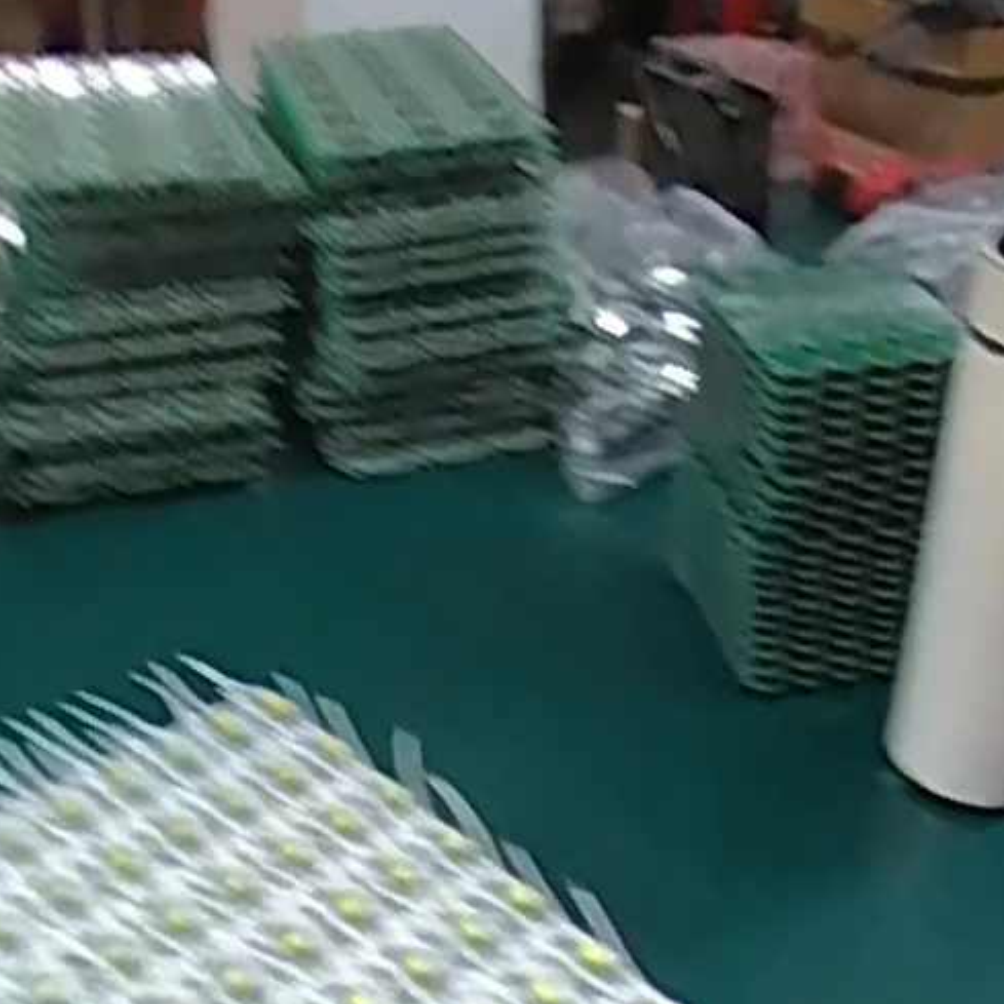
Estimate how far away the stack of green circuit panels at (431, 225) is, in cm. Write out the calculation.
Opposite edges: (397, 26), (445, 465)
Actual size: about 25.4 cm
Size in the image = sqrt((445 - 397)^2 + (465 - 26)^2) = 442 px
Focal length: about 1480 px
Depth = focal length * actual size / size in the image = 1480 * 25.4 / 442 = 85.0 cm
